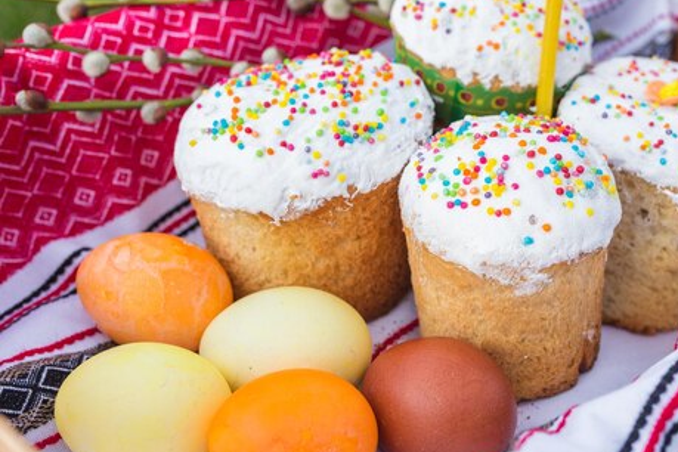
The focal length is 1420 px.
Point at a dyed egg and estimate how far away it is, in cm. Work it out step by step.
Location: (141, 409)
Edge pixels: (55, 421), (229, 395)
Size in the image = √((229 - 55)² + (421 - 395)²) = 176 px
True size ≈ 5.6 cm
Distance = focal length · true size / size in the image = 1420 · 5.6 / 176 = 45.2 cm
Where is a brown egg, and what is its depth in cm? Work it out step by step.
Location: (440, 403)
Edge pixels: (364, 381), (516, 423)
Size in the image = √((516 - 364)² + (423 - 381)²) = 158 px
True size ≈ 5.1 cm
Distance = focal length · true size / size in the image = 1420 · 5.1 / 158 = 45.8 cm
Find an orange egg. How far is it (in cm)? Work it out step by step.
Location: (293, 429)
Edge pixels: (209, 436), (374, 421)
Size in the image = √((374 - 209)² + (436 - 421)²) = 166 px
True size ≈ 5.1 cm
Distance = focal length · true size / size in the image = 1420 · 5.1 / 166 = 43.6 cm
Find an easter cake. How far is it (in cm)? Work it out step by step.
Location: (513, 244)
Edge pixels: (483, 117), (545, 395)
Size in the image = √((545 - 483)² + (395 - 117)²) = 285 px
True size ≈ 9.6 cm
Distance = focal length · true size / size in the image = 1420 · 9.6 / 285 = 47.8 cm
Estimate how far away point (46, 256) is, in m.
0.532
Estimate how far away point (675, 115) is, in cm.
51.2
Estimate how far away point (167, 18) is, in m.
0.569
